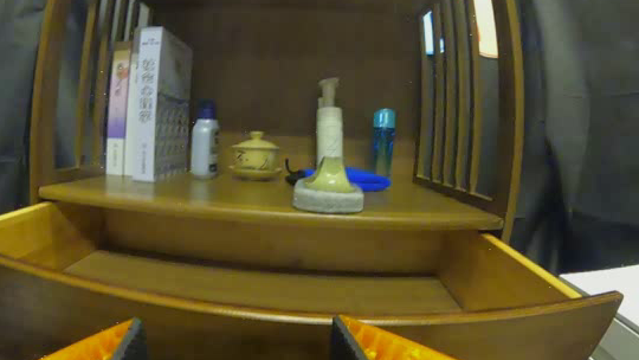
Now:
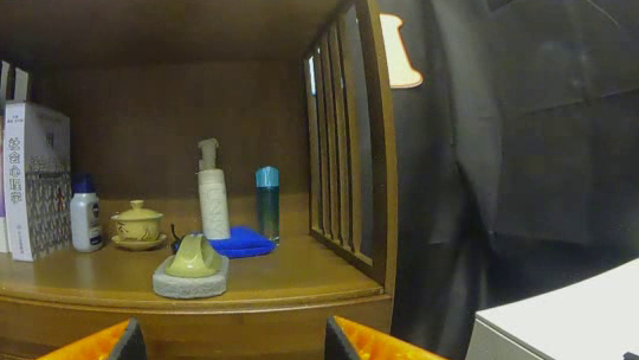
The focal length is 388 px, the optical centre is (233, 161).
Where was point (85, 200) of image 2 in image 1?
[208, 126]
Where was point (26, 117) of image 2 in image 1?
[162, 41]
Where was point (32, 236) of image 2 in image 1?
[156, 156]
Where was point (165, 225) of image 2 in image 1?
[280, 158]
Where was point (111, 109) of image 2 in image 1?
[233, 48]
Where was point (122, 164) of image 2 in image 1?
[234, 102]
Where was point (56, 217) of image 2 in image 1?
[175, 142]
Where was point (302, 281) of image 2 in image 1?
[425, 209]
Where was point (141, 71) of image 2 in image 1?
[263, 15]
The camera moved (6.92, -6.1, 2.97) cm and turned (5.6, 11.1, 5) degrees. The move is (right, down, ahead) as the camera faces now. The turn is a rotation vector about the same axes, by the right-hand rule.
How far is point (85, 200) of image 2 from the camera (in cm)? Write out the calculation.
In image 1: (208, 126)
Lens distortion: too large to triangulate
Depth by eye ~ 55.8 cm
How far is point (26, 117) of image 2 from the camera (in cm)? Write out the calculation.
In image 1: (162, 41)
Lens distortion: too large to triangulate
Depth by eye ~ 48.7 cm
